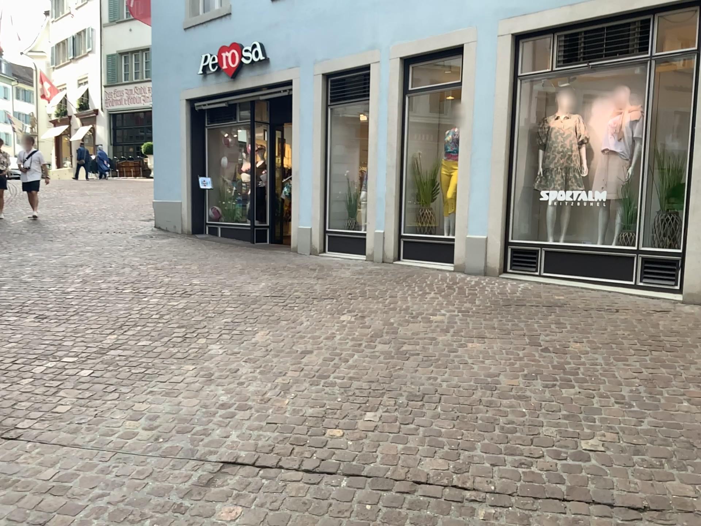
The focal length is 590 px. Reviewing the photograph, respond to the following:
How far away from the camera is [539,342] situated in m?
4.30

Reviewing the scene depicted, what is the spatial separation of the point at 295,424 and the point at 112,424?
3.37ft

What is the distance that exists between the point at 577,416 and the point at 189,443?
2.05 meters

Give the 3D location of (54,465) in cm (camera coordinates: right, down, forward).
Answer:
(-141, 99, 285)

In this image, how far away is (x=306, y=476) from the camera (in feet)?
8.71

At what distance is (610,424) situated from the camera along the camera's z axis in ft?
9.98

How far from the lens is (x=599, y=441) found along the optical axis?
2.88 metres

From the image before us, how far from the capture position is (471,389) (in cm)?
354

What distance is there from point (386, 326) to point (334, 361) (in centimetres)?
87

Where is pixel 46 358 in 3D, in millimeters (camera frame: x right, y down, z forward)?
(-2198, 705, 4316)

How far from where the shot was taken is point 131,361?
4.17 meters

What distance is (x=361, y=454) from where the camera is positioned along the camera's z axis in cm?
283

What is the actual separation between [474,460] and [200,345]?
244cm

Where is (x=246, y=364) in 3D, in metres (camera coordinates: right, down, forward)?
(-0.68, 0.70, 4.05)

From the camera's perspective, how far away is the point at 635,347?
13.5ft

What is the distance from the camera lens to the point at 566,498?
245cm

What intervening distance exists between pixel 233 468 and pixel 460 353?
195cm

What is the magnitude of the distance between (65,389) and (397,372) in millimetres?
2137
